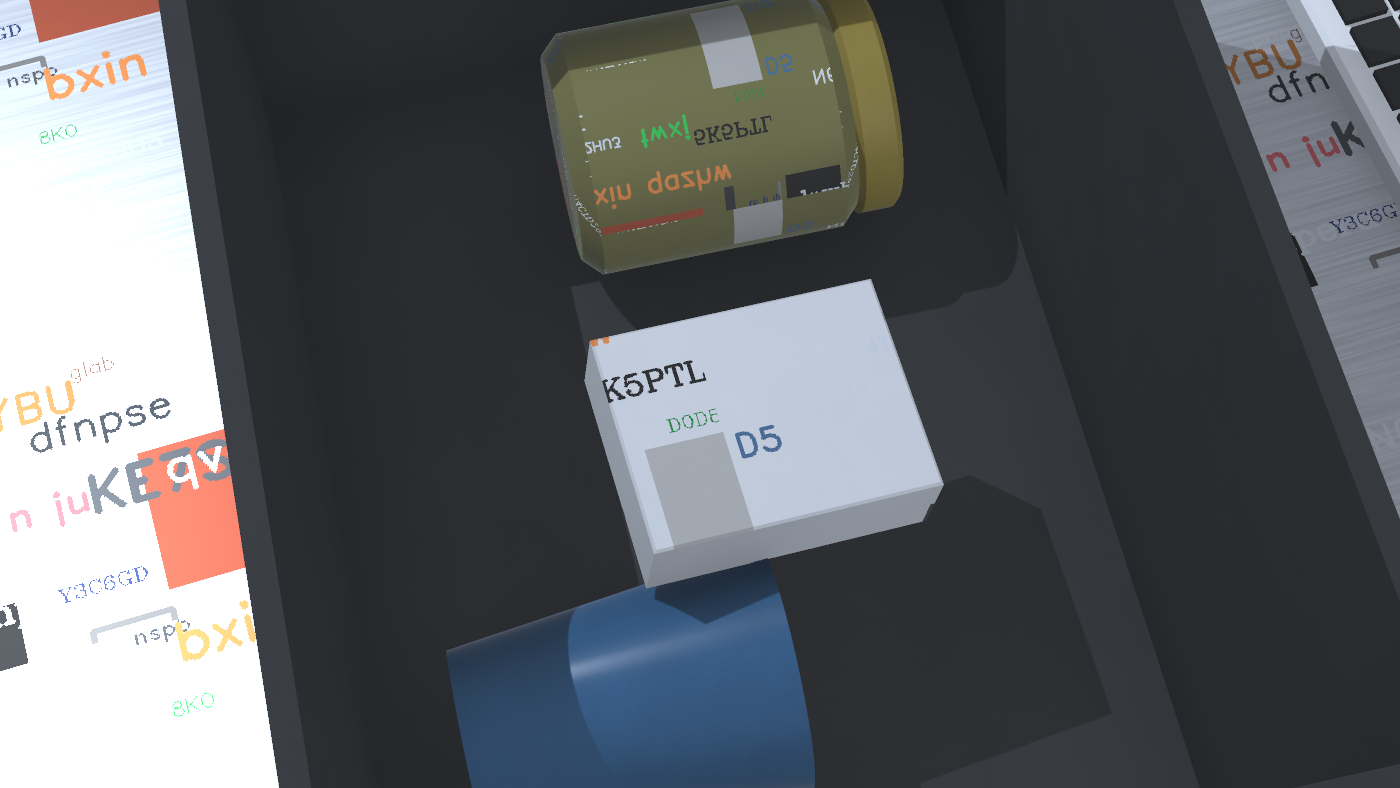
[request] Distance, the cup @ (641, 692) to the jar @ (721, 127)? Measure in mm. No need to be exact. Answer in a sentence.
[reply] distance from the cup @ (641, 692) to the jar @ (721, 127) is roughly 188 mm
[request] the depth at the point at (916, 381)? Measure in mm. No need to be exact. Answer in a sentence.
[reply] The point at (916, 381) lies at roughly 819 mm from the camera.
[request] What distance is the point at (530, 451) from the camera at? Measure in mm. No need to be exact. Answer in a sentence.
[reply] The point at (530, 451) appears at a camera distance of 809 mm.
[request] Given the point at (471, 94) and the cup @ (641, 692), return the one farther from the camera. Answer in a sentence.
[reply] Depth comparison of the point at (471, 94) and the cup @ (641, 692): the farther is the point at (471, 94).
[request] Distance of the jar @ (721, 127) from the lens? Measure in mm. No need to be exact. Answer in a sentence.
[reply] In this image, the depth of the jar @ (721, 127) is roughly 776 mm.
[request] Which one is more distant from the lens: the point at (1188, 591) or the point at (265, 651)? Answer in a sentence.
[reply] Between the point at (1188, 591) and the point at (265, 651), the object deeper in the scene is the point at (1188, 591).
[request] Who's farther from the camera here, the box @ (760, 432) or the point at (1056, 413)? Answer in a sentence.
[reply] Out of the box @ (760, 432) and the point at (1056, 413), the one further from the camera is the point at (1056, 413).
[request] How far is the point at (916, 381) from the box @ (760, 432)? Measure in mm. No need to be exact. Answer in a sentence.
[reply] Measured point to point, the point at (916, 381) and the box @ (760, 432) are 126 mm apart.
